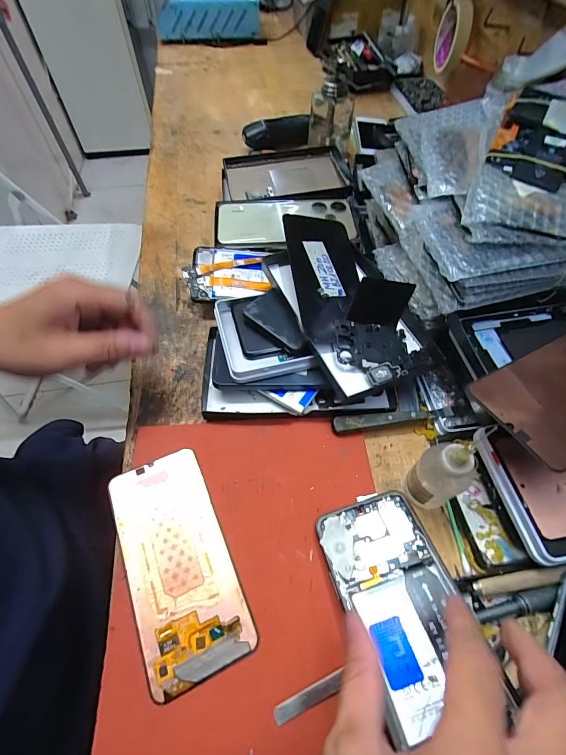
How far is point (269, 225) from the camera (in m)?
0.443
